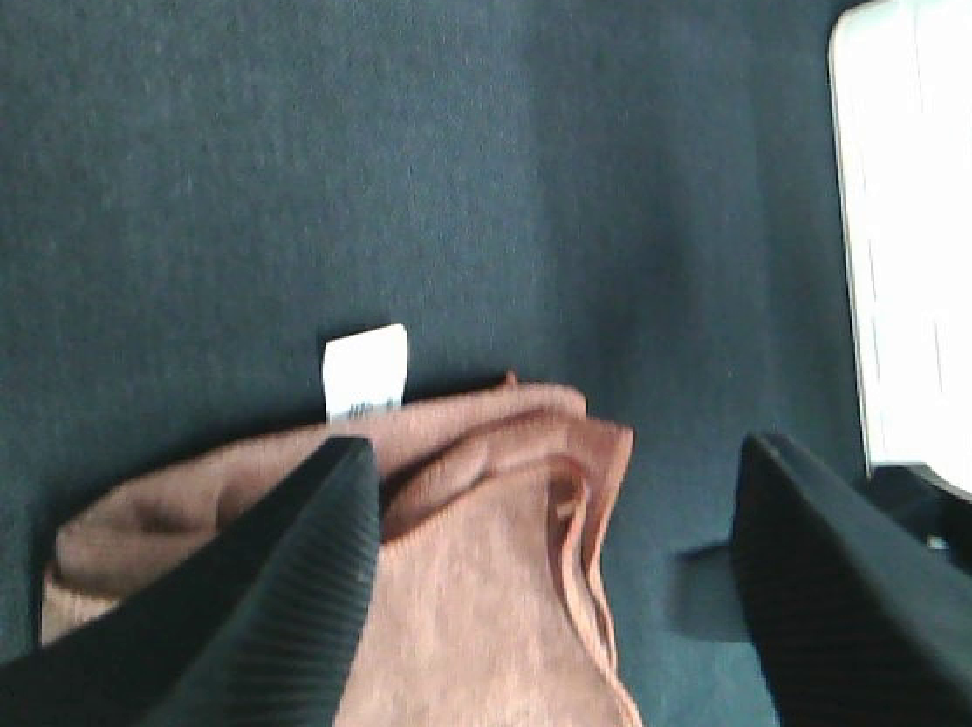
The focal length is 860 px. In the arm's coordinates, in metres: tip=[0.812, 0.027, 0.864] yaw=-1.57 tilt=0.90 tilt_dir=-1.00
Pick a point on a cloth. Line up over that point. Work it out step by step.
Cloth: at (491, 621)
Going straight down, the gripper lands at: (146, 421)
Offset right in the picture ≈ 0.115 m
Offset up in the picture ≈ -0.073 m
Picture right, in the arm's axes = (cos(yaw), sin(yaw)) = (cos(-1.57), sin(-1.57)) = (0.001, -1.000)
Picture up, in the arm's axes = (-sin(yaw), cos(yaw)) = (1.000, 0.001)
Move = offset right × picture right + offset up × picture up = 0.115 × (0.001, -1.000) + (-0.073) × (1.000, 0.001) = (-0.073, -0.115) m
New position = tip + move = (0.812, 0.027) + (-0.073, -0.115) = (0.739, -0.088) m
Length of the move = √((-0.073)² + (-0.115)²) = 0.136 m
Already lined up (within 0.02 m)? 0.136 ≥ 0.02, so no
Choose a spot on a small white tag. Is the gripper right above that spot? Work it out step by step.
Small white tag: at (362, 365)
Going straight down, the gripper lands at: (146, 421)
Offset right in the picture ≈ 0.060 m
Offset up in the picture ≈ 0.012 m
Picture right, in the arm's axes = (cos(yaw), sin(yaw)) = (cos(-1.57), sin(-1.57)) = (0.001, -1.000)
Picture up, in the arm's axes = (-sin(yaw), cos(yaw)) = (1.000, 0.001)
Move = offset right × picture right + offset up × picture up = 0.060 × (0.001, -1.000) + 0.012 × (1.000, 0.001) = (0.012, -0.060) m
New position = tip + move = (0.812, 0.027) + (0.012, -0.060) = (0.824, -0.033) m
Length of the move = √(0.012² + (-0.060)²) = 0.061 m
Lined up (within 0.02 m)? 0.061 ≥ 0.02, so no
